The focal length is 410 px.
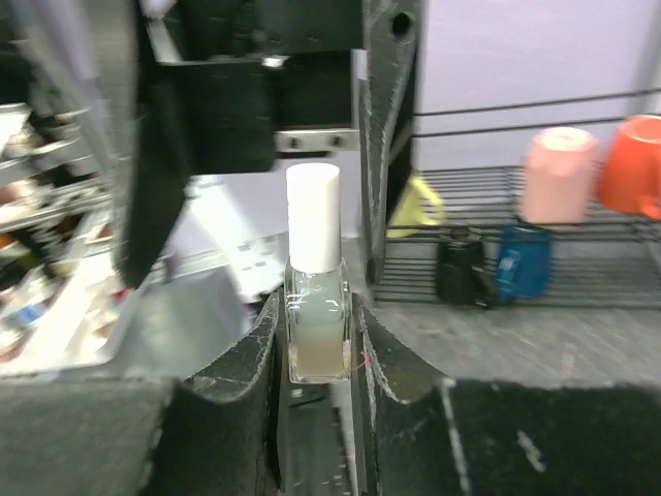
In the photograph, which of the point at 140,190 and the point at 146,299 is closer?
the point at 140,190

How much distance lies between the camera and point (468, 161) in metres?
0.84

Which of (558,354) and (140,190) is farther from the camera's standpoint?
(558,354)

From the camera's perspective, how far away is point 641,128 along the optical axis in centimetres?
48.3

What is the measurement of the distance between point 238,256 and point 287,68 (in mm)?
364

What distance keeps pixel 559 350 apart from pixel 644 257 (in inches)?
9.57

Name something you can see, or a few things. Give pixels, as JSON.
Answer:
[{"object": "small clear bottle", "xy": [314, 337]}]

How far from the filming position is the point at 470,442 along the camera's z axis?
1.32 inches

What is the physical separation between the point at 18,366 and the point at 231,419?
0.85 m

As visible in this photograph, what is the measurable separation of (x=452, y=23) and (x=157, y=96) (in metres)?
0.67

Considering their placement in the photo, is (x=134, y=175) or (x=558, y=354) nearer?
(x=134, y=175)

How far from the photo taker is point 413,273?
71.1cm

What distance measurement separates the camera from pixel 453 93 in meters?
0.74

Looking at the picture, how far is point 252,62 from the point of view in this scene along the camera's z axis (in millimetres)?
161

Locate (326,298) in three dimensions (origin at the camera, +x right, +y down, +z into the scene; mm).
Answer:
(-1, 15, 120)

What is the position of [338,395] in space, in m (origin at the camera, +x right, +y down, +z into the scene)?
(0.013, 0.205, 0.566)

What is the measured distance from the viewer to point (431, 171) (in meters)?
0.84

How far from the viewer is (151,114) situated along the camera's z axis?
0.463 feet
